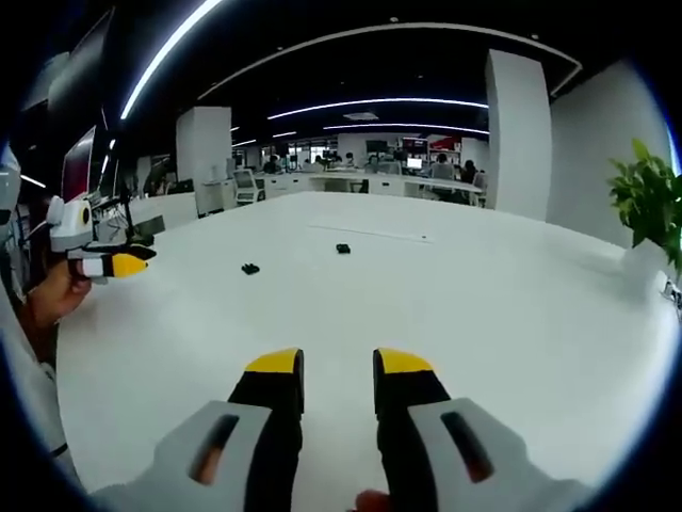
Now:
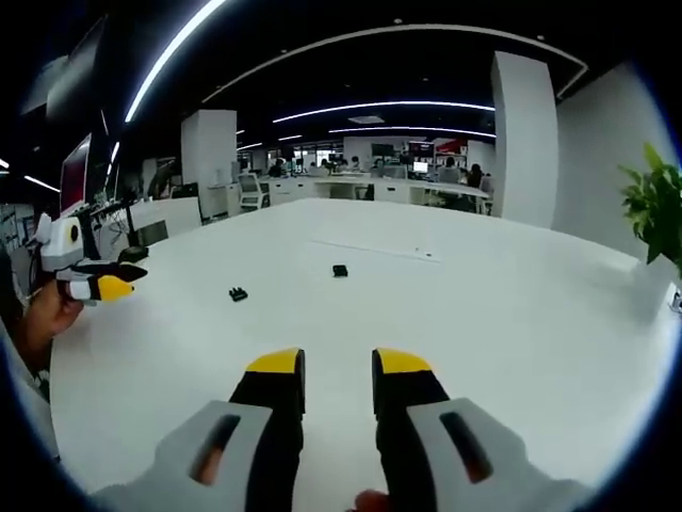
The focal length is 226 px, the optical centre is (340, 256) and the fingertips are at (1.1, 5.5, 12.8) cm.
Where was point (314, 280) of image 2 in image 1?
[316, 262]
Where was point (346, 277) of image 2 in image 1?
[349, 255]
